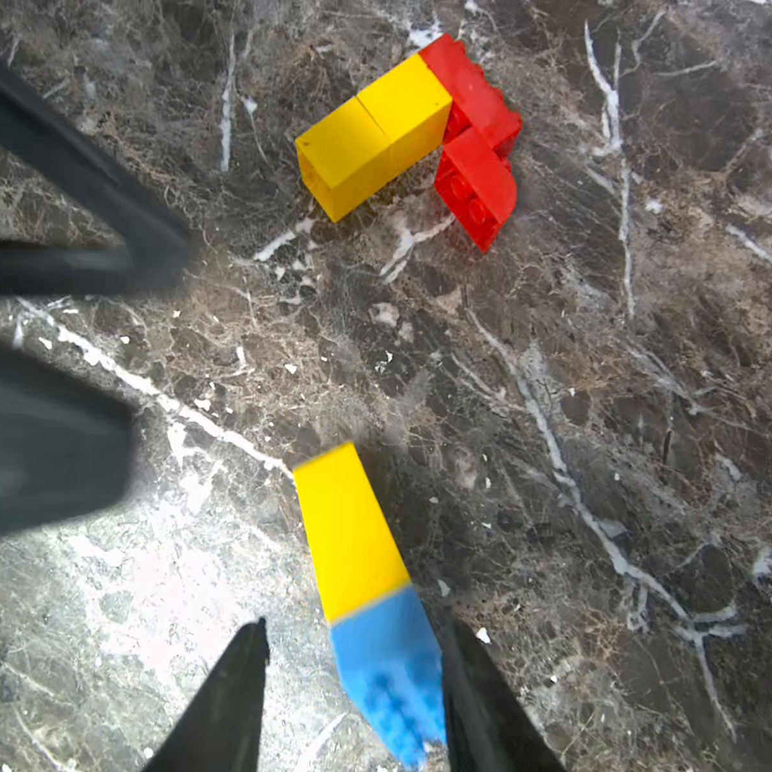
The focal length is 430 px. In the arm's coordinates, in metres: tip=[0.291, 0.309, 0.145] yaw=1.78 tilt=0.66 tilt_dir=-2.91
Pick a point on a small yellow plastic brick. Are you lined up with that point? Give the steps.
Small yellow plastic brick: at (359, 564)
Going straight down, the gripper lands at: (351, 588)
Error right in the picture ≈ 0.002 m
Error up in the picture ≈ 0.006 m
Picture right, in the arm's axes = (cos(yaw), sin(yaw)) = (cos(1.78), sin(1.78)) = (-0.208, 0.978)
Picture up, in the arm's axes = (-sin(yaw), cos(yaw)) = (-0.978, -0.208)
Move = error right * picture right + error up * picture up = 0.002 * (-0.208, 0.978) + 0.006 * (-0.978, -0.208) = (-0.006, 0.001) m
Target = tip + move = (0.291, 0.309) + (-0.006, 0.001) = (0.285, 0.310) m
Distance to move = sqrt((-0.006)^2 + 0.001^2) = 0.006 m
Lined up (within 0.02 m)? 0.006 < 0.02, so yes
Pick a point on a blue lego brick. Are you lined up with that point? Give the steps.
Blue lego brick: at (388, 655)
Going straight down, the gripper lands at: (351, 588)
Error right in the picture ≈ 0.011 m
Error up in the picture ≈ -0.015 m
Picture right, in the arm's axes = (cos(yaw), sin(yaw)) = (cos(1.78), sin(1.78)) = (-0.208, 0.978)
Picture up, in the arm's axes = (-sin(yaw), cos(yaw)) = (-0.978, -0.208)
Move = error right * picture right + error up * picture up = 0.011 * (-0.208, 0.978) + (-0.015) * (-0.978, -0.208) = (0.012, 0.014) m
Target = tip + move = (0.291, 0.309) + (0.012, 0.014) = (0.303, 0.323) m
Distance to move = sqrt(0.012^2 + 0.014^2) = 0.018 m
Lined up (within 0.02 m)? 0.018 < 0.02, so yes
